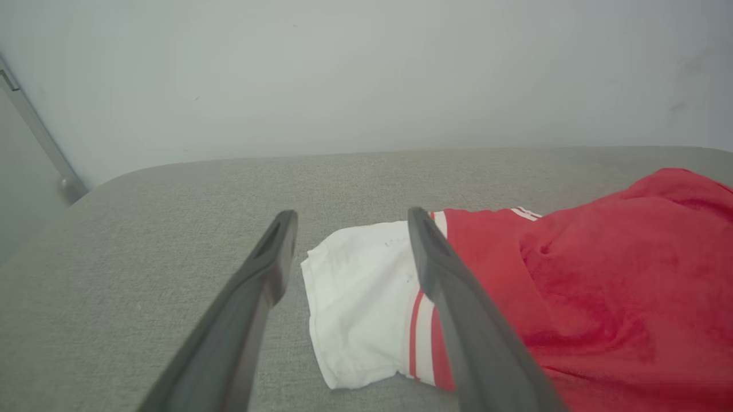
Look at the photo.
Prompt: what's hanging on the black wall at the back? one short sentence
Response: The back wall is pale, not black, and nothing is hanging on it.

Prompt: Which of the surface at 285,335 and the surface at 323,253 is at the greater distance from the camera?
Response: the surface at 323,253

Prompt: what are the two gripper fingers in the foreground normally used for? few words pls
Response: gripping and picking up objects

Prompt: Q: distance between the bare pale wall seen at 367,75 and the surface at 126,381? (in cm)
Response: Looks like 52.3cm.

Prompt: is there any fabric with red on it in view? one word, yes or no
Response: yes

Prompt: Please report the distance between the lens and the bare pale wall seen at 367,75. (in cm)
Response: Approximately 52.7cm.

